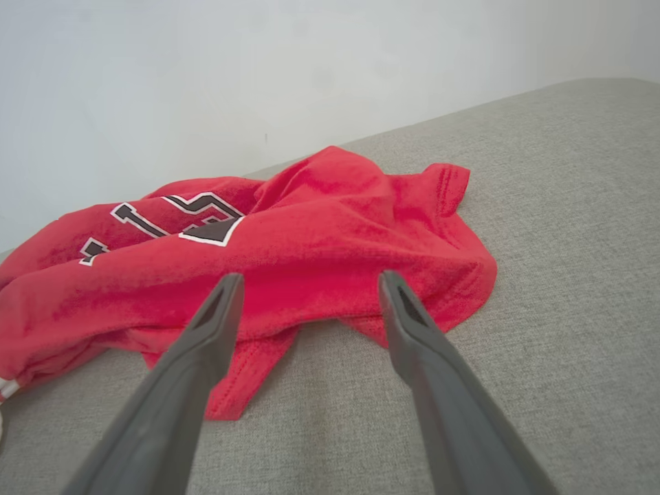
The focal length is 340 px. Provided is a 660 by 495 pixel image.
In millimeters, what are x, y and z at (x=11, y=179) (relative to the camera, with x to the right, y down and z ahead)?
(-616, -132, 629)

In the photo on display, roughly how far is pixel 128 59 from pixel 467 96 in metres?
0.55

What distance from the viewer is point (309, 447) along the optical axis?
14.8cm

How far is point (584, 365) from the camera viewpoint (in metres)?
0.14

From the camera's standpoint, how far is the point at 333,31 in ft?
1.73

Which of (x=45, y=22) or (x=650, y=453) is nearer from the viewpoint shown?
(x=650, y=453)

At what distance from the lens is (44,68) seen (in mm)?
536

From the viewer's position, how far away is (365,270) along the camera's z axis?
171 mm

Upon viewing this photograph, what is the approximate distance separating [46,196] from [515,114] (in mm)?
807

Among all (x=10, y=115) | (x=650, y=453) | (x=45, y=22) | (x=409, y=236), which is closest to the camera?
(x=650, y=453)

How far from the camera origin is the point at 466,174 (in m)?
0.24

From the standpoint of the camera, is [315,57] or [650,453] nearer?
[650,453]

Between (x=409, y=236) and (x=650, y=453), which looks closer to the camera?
(x=650, y=453)

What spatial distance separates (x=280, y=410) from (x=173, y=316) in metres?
0.08

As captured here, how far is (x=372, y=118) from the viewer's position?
23.42 inches

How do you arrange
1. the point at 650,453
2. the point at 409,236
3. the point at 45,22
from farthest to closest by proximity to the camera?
the point at 45,22 > the point at 409,236 > the point at 650,453

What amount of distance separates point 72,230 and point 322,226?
0.585ft

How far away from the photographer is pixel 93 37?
0.52 m

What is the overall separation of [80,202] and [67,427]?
0.61m

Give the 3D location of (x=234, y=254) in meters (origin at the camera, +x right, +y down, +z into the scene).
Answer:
(-0.049, 0.003, 0.175)

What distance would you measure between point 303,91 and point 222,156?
184 millimetres

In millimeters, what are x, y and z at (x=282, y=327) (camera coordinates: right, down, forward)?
(-24, 41, 171)

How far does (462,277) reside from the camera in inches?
6.93
